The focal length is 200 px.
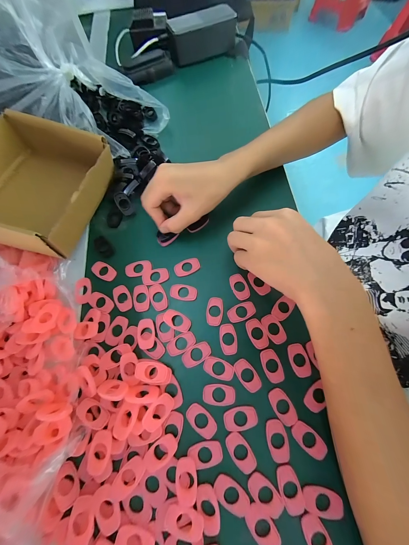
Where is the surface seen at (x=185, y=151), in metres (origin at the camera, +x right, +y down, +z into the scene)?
(-0.053, -0.340, 0.556)

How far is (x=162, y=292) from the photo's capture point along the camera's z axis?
243 millimetres

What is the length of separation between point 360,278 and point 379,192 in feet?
0.32

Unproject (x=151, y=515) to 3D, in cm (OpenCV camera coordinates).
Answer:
(-4.6, 21.1, 17.2)

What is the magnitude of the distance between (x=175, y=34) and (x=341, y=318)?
543 mm

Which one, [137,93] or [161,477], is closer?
[161,477]

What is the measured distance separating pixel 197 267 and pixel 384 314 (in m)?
0.20

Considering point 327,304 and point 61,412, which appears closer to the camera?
point 327,304

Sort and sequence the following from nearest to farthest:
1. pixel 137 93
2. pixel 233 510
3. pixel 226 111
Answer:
pixel 233 510 → pixel 137 93 → pixel 226 111

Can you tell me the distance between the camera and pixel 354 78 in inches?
9.89

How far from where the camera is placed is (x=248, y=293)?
0.770 ft

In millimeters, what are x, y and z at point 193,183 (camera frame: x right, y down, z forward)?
(-11, -96, 214)

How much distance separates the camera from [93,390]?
20.1 centimetres

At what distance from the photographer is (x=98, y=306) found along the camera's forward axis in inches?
9.34

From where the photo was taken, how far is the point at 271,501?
0.18 m

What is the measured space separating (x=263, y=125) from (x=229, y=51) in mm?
197

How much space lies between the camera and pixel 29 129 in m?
0.27

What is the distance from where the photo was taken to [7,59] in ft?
0.82

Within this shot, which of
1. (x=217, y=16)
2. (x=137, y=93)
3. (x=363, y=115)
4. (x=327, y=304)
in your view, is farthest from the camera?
(x=217, y=16)

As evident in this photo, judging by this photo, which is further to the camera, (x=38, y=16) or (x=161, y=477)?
(x=38, y=16)

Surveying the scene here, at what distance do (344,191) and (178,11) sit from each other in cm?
67.7

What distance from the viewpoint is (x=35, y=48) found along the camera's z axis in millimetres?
266

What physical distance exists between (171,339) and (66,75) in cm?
41.2
